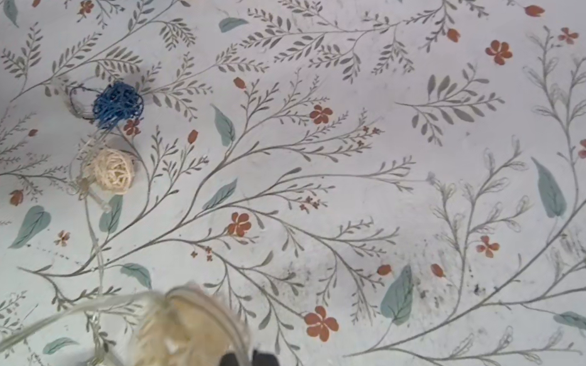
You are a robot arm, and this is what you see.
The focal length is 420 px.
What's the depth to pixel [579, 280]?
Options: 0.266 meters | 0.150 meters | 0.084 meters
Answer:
0.266 meters
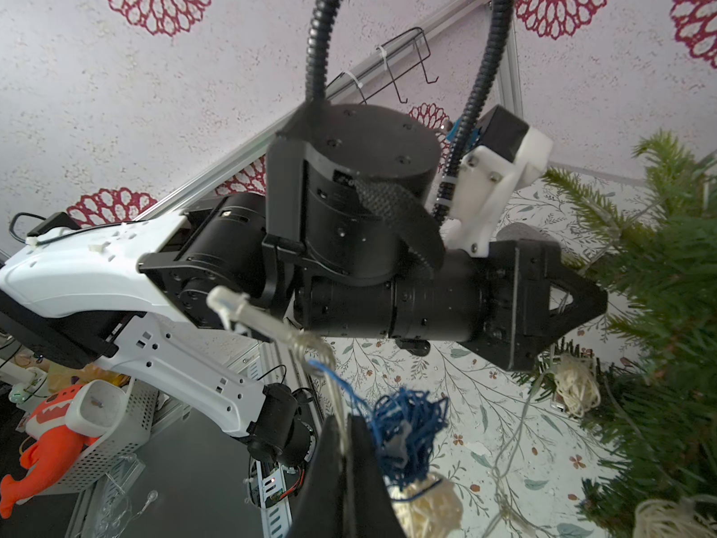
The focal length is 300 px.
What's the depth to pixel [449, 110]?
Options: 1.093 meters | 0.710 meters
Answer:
0.710 meters
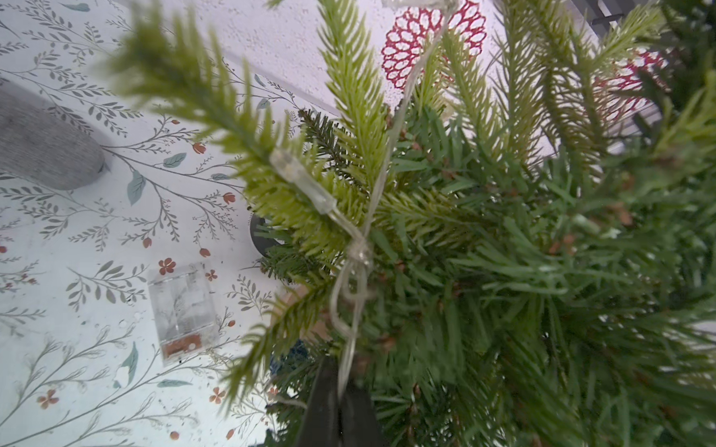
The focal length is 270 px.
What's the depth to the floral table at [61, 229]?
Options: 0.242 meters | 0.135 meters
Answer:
0.242 meters
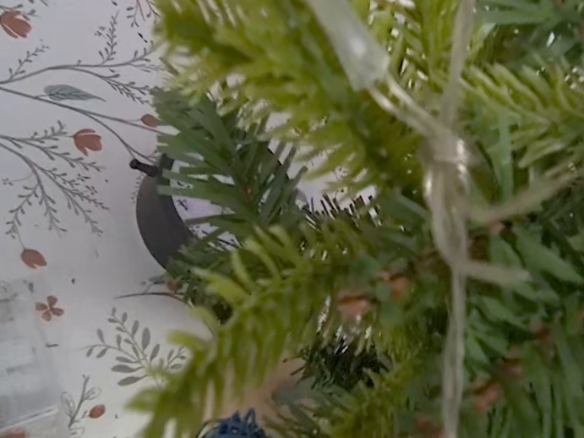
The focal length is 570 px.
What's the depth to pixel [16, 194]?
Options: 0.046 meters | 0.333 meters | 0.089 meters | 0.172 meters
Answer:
0.333 meters
